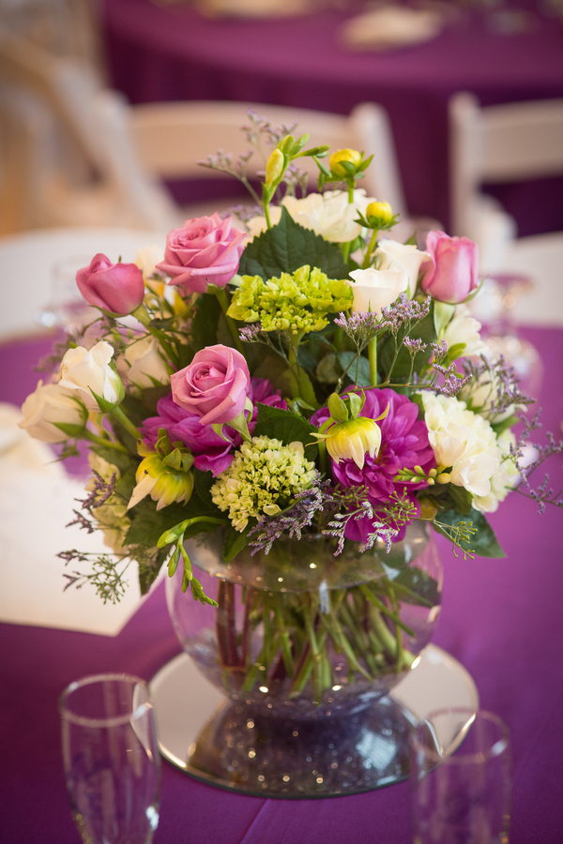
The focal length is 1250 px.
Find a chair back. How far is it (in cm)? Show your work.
Position in the image: (221, 128)
Opposite edges: (131, 129), (392, 148)
Span in pixels = √((392 − 131)² + (148 − 129)²) = 262 px
Physical span ≈ 43.2 cm
Depth = focal length × physical span / span in pixels = 1250 × 43.2 / 262 = 206.1 cm
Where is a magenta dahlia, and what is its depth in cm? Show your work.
Position in the image: (389, 455)
Opposite edges: (359, 539), (403, 397)
Span in pixels = √((403 − 359)² + (539 − 397)²) = 149 px
Physical span ≈ 9.3 cm
Depth = focal length × physical span / span in pixels = 1250 × 9.3 / 149 = 78.0 cm
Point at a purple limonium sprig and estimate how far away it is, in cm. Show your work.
Position in the image: (289, 519)
Opposite edges: (251, 551), (329, 484)
Span in pixels = √((329 − 251)² + (551 − 484)²) = 103 px
Physical span ≈ 6.4 cm
Depth = focal length × physical span / span in pixels = 1250 × 6.4 / 103 = 77.7 cm
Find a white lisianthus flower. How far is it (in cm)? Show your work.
Position in the image: (320, 215)
Opposite edges: (247, 222), (365, 211)
Span in pixels = √((365 − 247)² + (222 − 211)²) = 119 px
Physical span ≈ 7.9 cm
Depth = focal length × physical span / span in pixels = 1250 × 7.9 / 119 = 83.0 cm
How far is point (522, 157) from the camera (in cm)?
211.0
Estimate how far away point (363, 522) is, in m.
0.779
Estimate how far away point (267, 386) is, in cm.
81.2
